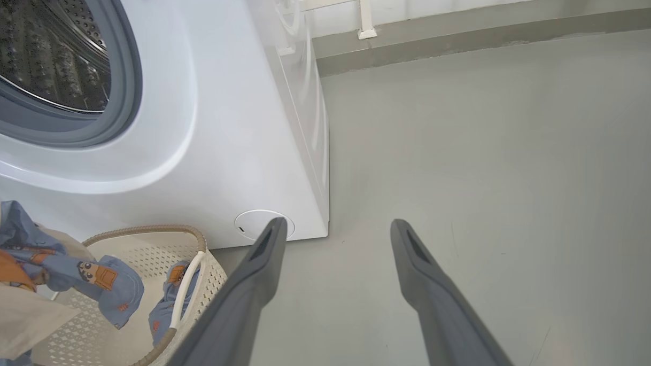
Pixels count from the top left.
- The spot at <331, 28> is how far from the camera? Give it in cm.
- 103.0cm
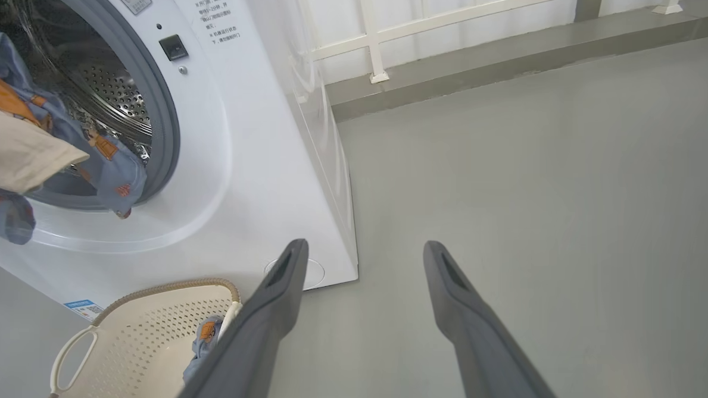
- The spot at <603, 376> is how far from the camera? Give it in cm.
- 36.5cm
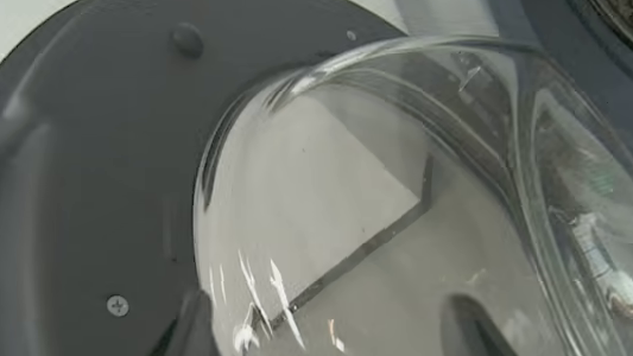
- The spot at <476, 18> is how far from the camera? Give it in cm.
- 42.6cm
